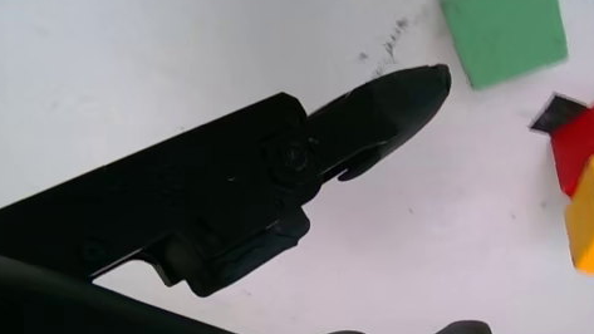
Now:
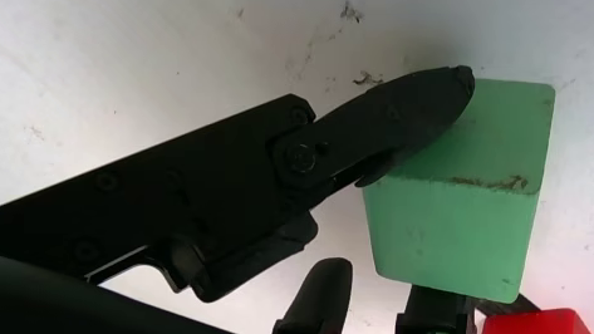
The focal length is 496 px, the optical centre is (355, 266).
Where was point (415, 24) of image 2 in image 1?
out of view
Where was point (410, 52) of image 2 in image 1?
out of view
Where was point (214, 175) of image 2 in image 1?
on the gripper
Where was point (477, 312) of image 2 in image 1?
[543, 134]
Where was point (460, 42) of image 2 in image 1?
out of view
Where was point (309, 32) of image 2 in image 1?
out of view
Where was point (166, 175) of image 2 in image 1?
on the gripper
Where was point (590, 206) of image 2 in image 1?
out of view
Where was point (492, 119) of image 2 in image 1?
out of view
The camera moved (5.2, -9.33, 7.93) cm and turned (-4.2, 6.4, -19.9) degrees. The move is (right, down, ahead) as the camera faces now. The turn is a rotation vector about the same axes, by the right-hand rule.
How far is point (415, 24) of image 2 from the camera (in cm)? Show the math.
Match in image 1: out of view, so can't triangulate
Depth ≈ 14.6 cm
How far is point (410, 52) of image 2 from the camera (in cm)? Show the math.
Match in image 1: out of view, so can't triangulate
Depth ≈ 15.4 cm
